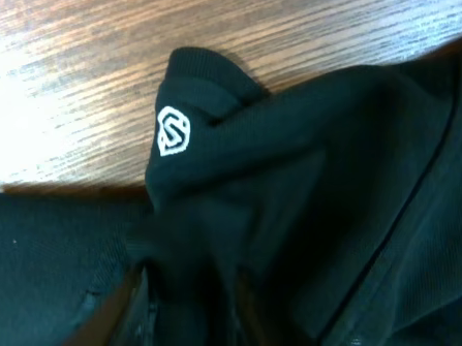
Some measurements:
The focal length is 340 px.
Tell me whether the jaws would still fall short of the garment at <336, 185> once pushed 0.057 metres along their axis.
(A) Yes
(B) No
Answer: (B) No
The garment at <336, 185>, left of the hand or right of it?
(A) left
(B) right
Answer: (B) right
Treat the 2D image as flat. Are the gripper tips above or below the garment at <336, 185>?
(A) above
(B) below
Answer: (B) below
